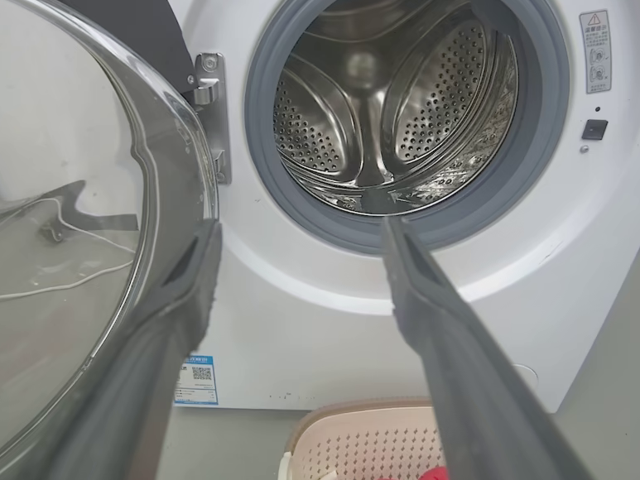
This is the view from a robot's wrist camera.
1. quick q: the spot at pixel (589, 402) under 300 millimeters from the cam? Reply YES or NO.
NO
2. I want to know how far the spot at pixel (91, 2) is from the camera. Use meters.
0.240 meters
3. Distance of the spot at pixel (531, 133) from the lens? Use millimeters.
443 millimeters
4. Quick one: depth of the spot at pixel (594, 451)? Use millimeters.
649 millimeters
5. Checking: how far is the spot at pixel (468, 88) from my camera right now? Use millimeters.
804 millimeters
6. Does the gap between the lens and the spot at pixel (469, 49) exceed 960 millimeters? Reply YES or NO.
NO
